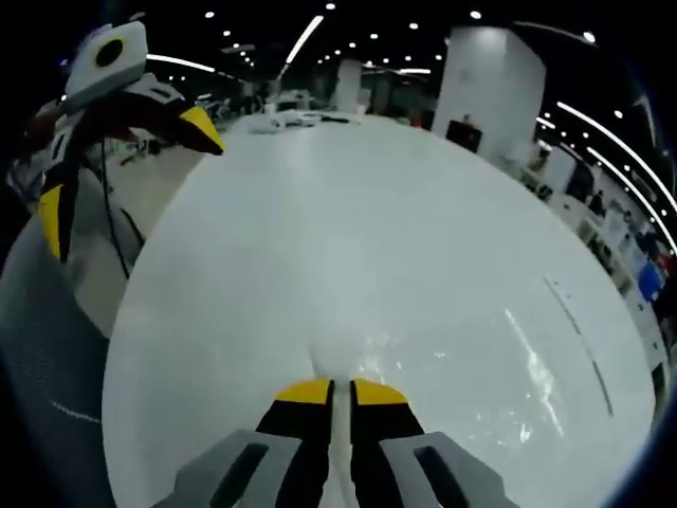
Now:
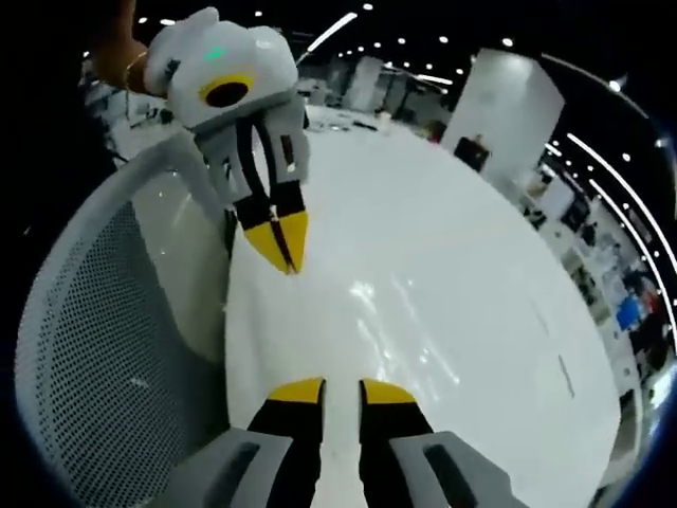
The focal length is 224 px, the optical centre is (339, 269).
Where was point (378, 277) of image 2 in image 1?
[284, 291]
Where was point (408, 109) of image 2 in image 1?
[396, 105]
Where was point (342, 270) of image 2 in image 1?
[232, 286]
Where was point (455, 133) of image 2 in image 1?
[443, 119]
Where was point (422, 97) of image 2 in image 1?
[408, 91]
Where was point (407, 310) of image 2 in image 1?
[324, 342]
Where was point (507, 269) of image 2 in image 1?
[515, 250]
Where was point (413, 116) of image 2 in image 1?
[403, 112]
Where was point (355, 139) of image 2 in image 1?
[320, 132]
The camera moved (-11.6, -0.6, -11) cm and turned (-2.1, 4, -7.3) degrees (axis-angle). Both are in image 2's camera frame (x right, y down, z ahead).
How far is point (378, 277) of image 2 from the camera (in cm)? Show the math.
Match in image 1: (284, 291)
Lens distortion: small
Corrected for the turn = (284, 291) rotated by (2.1, -4, 7.3) degrees = (265, 275)
Disparity in x = 265 - 378 = -113 px
Pixels from centre = 265 - 339 = -74 px
Depth = (focal length * move right - pixels from centre * move ahead) / disparity = (224 * (-11.6) - (-74) * (-11)) / (-113) = (-2598.4 - 814) / (-113) = -3412.4 / (-113) = 30.2 cm
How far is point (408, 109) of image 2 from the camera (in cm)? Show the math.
Match in image 1: (396, 105)
Lens distortion: too large to triangulate
Depth: about 379.0 cm
